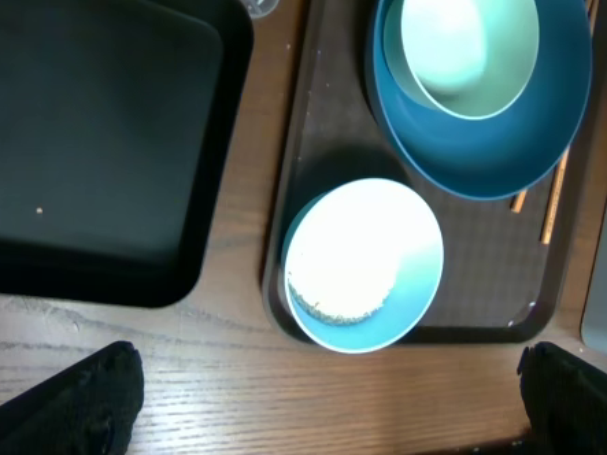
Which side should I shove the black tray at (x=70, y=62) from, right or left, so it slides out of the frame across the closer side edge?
right
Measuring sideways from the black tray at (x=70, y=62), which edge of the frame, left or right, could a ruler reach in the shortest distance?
left
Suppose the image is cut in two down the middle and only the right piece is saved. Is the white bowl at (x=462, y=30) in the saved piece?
yes
